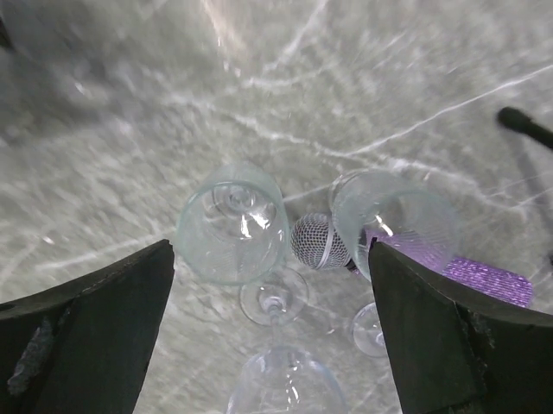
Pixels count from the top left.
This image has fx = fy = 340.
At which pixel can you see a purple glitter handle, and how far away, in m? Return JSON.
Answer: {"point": [484, 278], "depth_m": 0.315}
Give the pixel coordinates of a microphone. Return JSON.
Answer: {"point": [319, 242]}
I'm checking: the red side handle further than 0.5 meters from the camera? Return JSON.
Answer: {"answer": null}
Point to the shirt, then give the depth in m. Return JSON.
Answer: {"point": null, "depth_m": null}
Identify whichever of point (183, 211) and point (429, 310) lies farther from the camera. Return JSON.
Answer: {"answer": "point (183, 211)"}
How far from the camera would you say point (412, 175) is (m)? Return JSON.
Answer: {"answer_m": 0.319}
